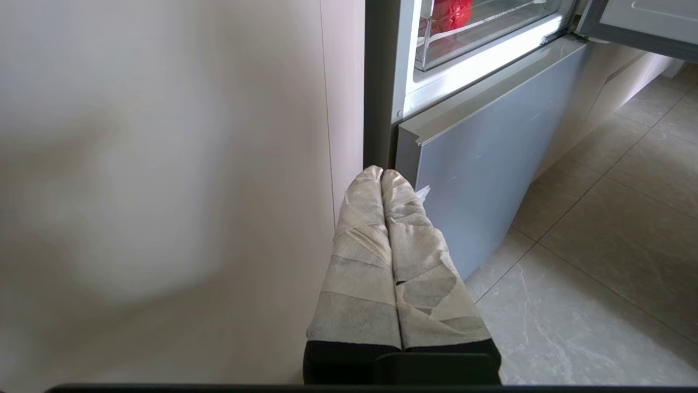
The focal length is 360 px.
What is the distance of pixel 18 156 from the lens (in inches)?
10.81

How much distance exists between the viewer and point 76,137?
0.292m

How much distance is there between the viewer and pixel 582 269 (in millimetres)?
1309

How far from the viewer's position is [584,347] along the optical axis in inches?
43.69

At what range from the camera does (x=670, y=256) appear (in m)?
1.349

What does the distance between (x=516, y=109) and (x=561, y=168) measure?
122.9 centimetres

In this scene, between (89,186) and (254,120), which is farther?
(254,120)

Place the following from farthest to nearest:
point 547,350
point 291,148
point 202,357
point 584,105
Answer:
point 584,105 → point 547,350 → point 202,357 → point 291,148

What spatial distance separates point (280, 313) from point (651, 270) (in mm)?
1400

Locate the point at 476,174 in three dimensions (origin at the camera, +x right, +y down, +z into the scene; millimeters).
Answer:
(261, -52, 732)

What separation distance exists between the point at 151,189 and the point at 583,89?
1.405 metres

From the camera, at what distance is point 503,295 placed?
1240mm

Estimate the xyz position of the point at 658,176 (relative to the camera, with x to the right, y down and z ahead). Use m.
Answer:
(1.464, -0.114, 1.670)

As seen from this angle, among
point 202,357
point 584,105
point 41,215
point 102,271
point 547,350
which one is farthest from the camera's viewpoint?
point 584,105

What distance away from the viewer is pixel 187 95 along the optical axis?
336mm

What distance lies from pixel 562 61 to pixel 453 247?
476 mm

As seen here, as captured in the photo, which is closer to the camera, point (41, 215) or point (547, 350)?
point (41, 215)

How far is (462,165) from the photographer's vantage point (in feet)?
2.146

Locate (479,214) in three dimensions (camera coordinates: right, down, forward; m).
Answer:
(0.328, 0.037, 0.901)

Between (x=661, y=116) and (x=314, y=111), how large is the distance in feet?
7.948

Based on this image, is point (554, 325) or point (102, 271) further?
point (554, 325)

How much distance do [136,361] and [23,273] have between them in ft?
0.760

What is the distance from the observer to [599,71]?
124.8 centimetres
